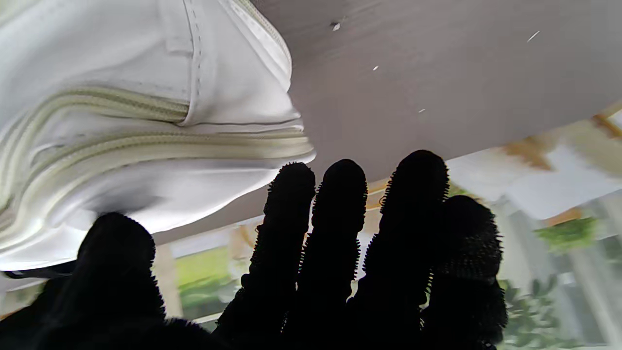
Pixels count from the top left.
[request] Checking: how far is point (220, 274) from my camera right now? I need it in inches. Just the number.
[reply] 27.7
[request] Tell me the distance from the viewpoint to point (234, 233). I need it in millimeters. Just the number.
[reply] 724
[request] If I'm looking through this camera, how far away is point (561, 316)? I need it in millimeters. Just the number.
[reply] 592
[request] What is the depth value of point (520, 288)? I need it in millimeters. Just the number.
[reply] 605
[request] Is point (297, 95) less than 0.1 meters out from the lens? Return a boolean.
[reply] False
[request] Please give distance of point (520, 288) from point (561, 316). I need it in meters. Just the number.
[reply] 0.106
